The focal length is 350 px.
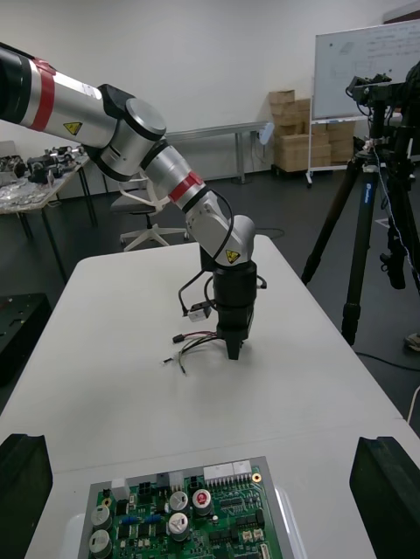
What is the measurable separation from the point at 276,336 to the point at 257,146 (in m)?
4.431

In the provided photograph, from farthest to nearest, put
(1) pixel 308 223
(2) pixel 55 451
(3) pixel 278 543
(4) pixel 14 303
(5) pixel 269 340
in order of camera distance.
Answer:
(1) pixel 308 223
(4) pixel 14 303
(5) pixel 269 340
(2) pixel 55 451
(3) pixel 278 543

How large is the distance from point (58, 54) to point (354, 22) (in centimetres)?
358.6

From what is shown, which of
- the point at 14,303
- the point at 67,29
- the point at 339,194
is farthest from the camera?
the point at 67,29

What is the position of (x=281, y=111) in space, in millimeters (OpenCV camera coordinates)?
(950, -2117, 4269)

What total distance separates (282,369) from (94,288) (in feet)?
2.171

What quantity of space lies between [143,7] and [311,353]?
469.7cm

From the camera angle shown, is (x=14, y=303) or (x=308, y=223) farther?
(x=308, y=223)

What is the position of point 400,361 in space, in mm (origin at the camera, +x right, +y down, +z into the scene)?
(941, 390, 1646)

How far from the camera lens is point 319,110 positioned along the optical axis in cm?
389.7

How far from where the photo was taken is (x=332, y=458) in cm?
52.3

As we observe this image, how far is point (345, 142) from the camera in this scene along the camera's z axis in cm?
428.0

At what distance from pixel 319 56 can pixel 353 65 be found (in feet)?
1.239

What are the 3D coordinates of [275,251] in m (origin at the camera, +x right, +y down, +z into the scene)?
(0.245, -0.103, 1.209)

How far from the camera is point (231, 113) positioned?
4469 millimetres

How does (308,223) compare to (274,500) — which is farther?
(308,223)

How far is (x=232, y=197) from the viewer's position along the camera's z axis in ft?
13.781

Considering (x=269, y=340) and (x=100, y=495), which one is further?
(x=269, y=340)

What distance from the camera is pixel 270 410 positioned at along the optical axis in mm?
612

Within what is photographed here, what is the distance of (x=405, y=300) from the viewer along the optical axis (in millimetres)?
2069

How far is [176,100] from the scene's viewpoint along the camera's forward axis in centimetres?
437.7

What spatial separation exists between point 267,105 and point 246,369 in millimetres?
4542

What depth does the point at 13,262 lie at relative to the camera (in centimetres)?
313.1
